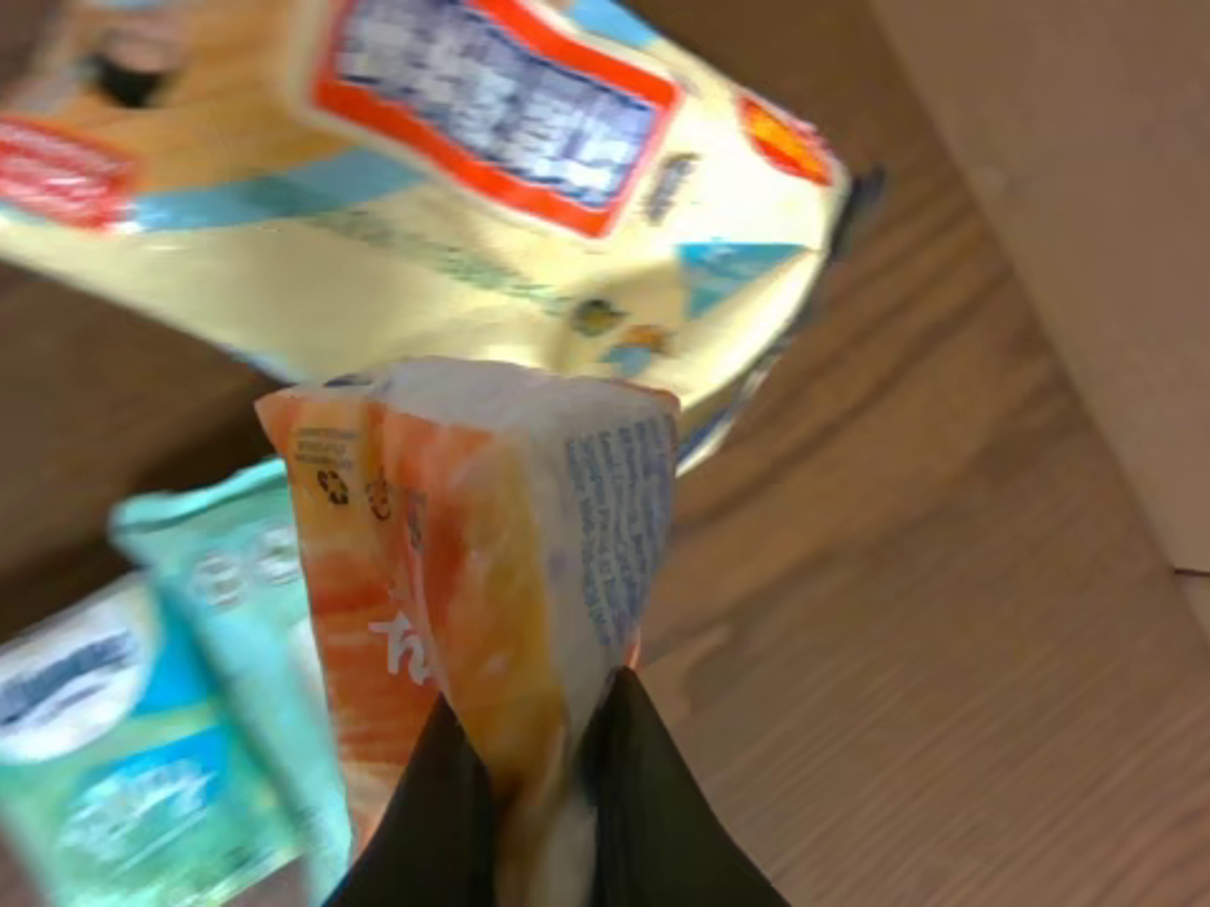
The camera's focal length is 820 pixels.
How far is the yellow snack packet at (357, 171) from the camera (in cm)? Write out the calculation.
True span ≈ 18.5 cm
Opposite edges: (3, 102), (822, 262)
Apparent span = √((822 − 3)² + (262 − 102)²) = 834 px
Distance from the camera = focal length × true span / apparent span = 820 × 18.5 / 834 = 18.2 cm
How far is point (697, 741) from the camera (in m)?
0.240
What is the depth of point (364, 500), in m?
0.094
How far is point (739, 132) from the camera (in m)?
0.199
